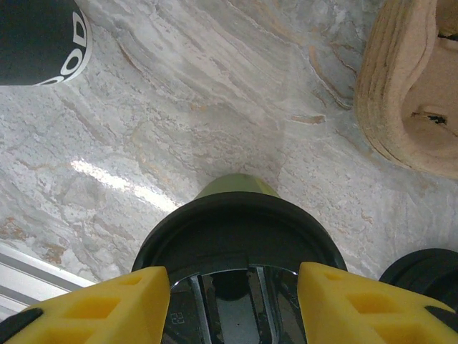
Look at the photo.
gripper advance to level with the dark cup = 0.09 meters.
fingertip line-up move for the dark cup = Left by 0.09 meters and up by 0.08 meters.
